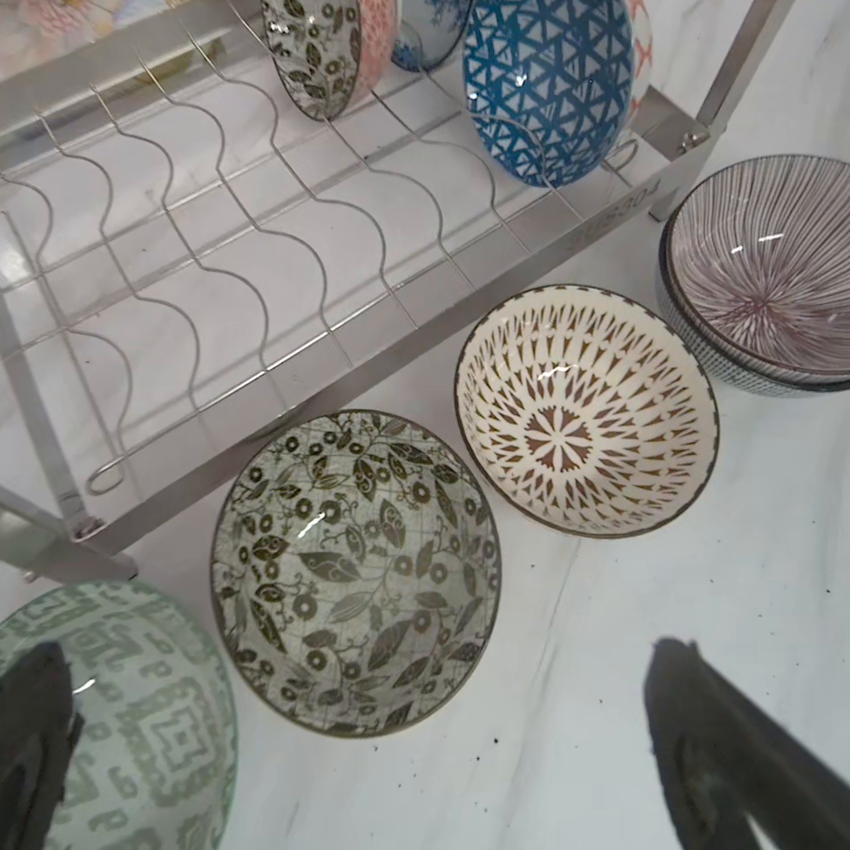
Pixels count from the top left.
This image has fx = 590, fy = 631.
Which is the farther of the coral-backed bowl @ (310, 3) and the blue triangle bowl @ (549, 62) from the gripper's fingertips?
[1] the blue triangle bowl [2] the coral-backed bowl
2

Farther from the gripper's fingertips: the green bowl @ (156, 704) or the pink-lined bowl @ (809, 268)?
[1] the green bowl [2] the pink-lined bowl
2

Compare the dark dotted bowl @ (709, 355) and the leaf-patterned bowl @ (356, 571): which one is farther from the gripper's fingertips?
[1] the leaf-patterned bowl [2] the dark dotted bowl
2

